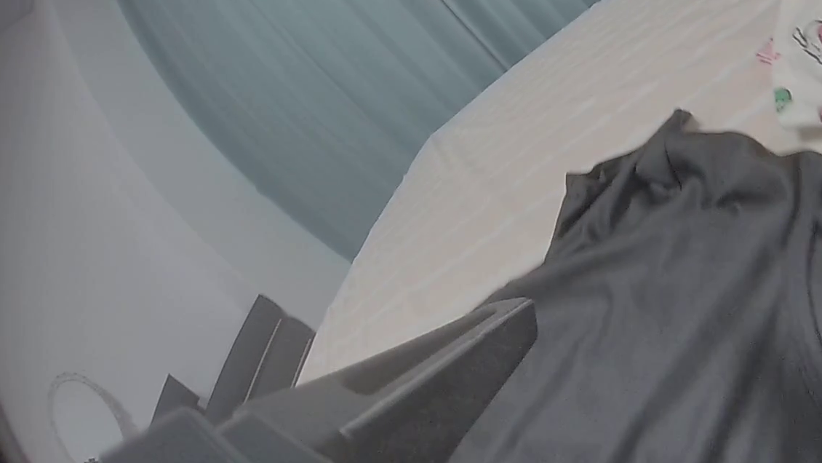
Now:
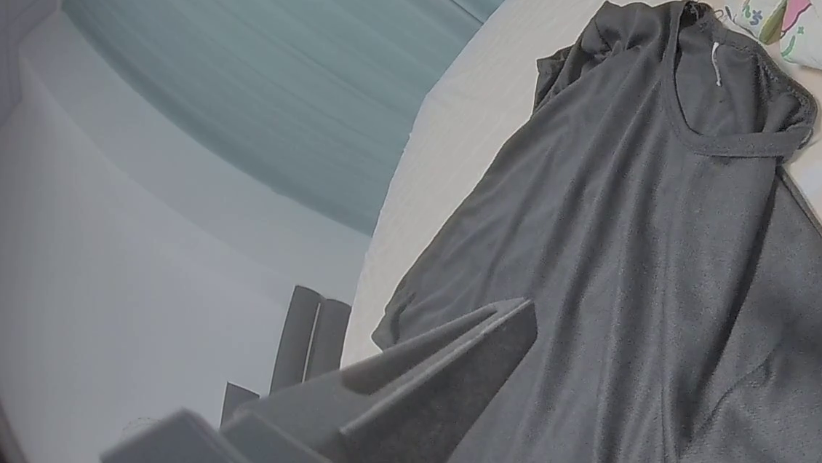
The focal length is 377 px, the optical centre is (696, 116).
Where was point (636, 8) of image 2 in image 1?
[741, 144]
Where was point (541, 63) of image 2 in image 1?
[573, 179]
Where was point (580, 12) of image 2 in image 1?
[627, 104]
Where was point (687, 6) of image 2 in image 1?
out of view
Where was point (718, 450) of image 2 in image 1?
out of view
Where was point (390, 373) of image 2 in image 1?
on the gripper
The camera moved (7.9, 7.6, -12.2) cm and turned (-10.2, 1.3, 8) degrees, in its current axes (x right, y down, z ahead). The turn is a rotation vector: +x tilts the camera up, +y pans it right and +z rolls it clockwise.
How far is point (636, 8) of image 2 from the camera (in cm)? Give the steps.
In image 1: (741, 144)
Lens distortion: small
With the camera's turn undone = (741, 144) rotated by (10.2, -1.3, -8) degrees = (731, 71)
Parallax in x = 731 - 636 = 95 px
Pixels from centre = 731 - 696 = 35 px
Depth = (focal length * move right - pixels from centre * move ahead) / parallax = (377 * 7.9 - 35 * (-12.2)) / 95 = (2978.3 - (-427)) / 95 = 3405.3 / 95 = 35.8 cm
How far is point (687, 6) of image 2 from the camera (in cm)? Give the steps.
In image 1: out of view, so can't triangulate
Depth ~ 32.1 cm
